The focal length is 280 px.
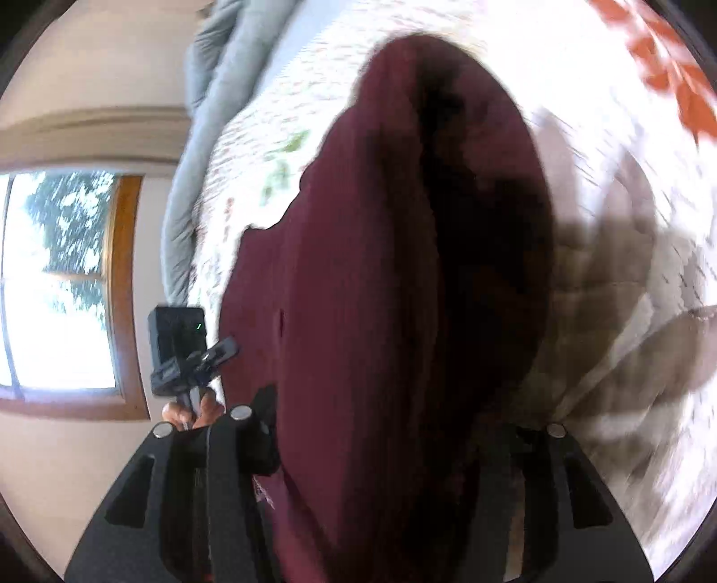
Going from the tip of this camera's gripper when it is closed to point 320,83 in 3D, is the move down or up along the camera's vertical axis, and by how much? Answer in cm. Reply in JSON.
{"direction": "up", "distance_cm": 31.3}

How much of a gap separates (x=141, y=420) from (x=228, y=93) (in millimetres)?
1689

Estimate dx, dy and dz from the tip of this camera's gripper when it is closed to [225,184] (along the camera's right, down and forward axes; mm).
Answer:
(-339, -308, 456)

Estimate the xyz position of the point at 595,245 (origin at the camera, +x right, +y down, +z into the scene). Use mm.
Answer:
(96, -19, 81)

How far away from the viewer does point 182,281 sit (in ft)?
2.716

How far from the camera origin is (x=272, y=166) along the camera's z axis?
383 mm

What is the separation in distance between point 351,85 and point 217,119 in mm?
523

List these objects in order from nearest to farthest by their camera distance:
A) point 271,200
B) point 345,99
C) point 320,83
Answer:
point 345,99 → point 320,83 → point 271,200

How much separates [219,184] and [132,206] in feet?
3.034

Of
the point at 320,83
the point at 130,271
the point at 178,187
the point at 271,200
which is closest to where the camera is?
the point at 320,83

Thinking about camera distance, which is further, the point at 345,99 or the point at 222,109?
the point at 222,109

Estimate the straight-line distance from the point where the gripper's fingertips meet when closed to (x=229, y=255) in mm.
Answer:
481

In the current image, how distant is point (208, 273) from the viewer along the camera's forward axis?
654 millimetres

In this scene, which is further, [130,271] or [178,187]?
[130,271]

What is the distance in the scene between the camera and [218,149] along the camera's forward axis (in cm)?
57.3

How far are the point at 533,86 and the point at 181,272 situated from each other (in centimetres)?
100.7

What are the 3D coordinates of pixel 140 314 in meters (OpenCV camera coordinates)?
(-1.165, 0.112, 1.108)

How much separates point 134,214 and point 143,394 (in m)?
0.991

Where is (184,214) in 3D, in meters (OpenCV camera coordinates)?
(-0.539, -0.242, 0.688)

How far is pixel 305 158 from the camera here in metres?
0.299

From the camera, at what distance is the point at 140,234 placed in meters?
1.063

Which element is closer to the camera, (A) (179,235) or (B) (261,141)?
(B) (261,141)

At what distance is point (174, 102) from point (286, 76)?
130.4 cm

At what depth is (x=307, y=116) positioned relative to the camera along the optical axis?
0.995 ft

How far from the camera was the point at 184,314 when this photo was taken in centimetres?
34.9

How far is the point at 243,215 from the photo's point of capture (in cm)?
46.5
